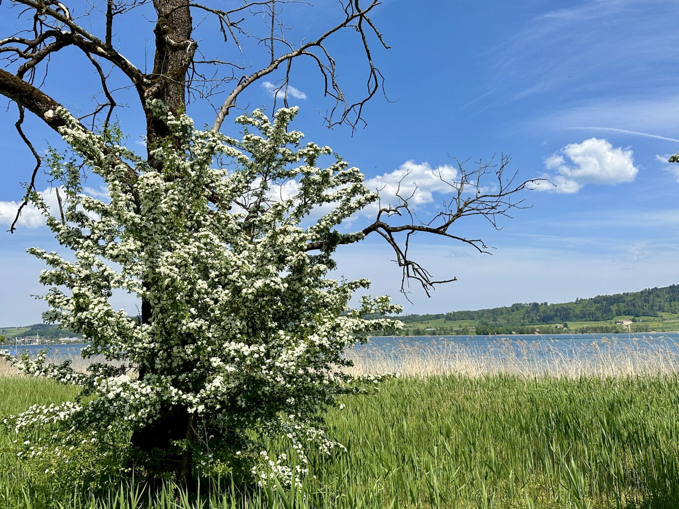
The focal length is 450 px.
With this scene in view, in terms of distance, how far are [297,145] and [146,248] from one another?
6.90 feet

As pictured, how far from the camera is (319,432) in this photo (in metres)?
4.30

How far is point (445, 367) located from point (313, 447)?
34.2 feet

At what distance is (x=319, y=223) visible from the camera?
461cm

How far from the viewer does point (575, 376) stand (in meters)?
12.2

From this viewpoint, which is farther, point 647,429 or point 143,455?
point 647,429

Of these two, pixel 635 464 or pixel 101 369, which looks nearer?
pixel 101 369

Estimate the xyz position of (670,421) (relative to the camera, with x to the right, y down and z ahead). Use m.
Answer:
(4.64, 2.36, 6.66)

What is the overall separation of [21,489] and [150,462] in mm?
1207

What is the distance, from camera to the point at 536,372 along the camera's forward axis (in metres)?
13.2

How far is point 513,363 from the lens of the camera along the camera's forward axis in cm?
1404

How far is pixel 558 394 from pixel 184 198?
7835 millimetres

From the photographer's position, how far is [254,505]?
358cm

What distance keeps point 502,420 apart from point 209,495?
474cm

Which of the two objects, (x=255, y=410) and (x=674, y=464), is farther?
(x=674, y=464)

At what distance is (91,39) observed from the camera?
221 inches

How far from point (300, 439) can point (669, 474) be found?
3591 millimetres

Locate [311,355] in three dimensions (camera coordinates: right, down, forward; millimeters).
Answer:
(-230, 824, 3668)

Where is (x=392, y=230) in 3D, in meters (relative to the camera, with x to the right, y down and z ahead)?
(0.61, -0.28, 5.40)

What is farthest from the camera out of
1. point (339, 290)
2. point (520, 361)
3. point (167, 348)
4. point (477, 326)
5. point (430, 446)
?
point (477, 326)

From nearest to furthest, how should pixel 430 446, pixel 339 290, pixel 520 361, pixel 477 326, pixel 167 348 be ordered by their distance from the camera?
pixel 167 348, pixel 339 290, pixel 430 446, pixel 520 361, pixel 477 326

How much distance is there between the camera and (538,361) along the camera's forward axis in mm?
13861

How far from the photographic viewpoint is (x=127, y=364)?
181 inches
